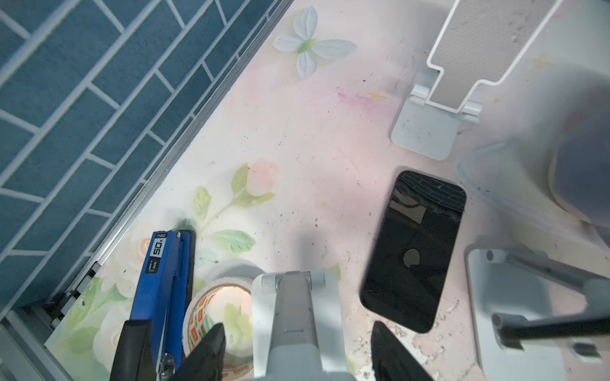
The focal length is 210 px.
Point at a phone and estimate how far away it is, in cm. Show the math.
Pixel: (403, 282)
Edge pixels: (392, 320), (435, 179)
Size in pixels = sqrt((435 - 392)**2 + (320 - 179)**2) = 147 px
Physical size ~ 14.9 cm
Depth = focal length * physical size / size in pixels = 210 * 14.9 / 147 = 21.3 cm
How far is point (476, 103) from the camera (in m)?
0.211
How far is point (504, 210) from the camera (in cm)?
22.9
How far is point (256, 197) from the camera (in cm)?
26.7
